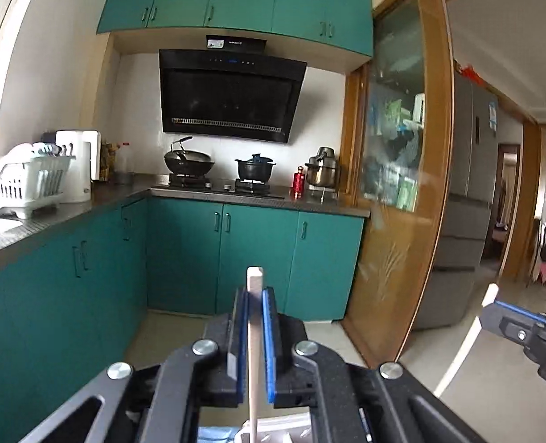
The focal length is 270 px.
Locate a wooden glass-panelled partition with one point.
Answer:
[401, 209]

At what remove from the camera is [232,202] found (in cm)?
146.8

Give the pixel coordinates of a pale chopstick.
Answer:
[255, 370]

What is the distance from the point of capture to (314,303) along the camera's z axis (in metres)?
1.69

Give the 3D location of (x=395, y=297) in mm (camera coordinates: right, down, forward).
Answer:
(619, 377, 1241)

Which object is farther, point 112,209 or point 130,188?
point 130,188

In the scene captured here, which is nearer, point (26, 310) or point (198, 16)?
point (26, 310)

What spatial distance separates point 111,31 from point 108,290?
5.098 feet

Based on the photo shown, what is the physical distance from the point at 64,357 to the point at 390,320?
4.573 feet

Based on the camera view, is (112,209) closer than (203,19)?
Yes

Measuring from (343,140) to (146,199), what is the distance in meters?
1.47

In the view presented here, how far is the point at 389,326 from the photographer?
1239 millimetres

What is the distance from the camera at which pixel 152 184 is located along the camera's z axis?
5.004 feet

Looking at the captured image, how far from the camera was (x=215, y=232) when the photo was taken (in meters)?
1.49

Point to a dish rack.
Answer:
[13,183]

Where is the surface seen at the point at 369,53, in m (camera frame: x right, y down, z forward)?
(0.652, -1.096, 1.475)

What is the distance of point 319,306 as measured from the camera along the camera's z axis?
5.585 ft

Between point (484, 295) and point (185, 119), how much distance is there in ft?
11.38

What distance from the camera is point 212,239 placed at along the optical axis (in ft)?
4.92

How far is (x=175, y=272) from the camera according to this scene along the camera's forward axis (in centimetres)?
150.3
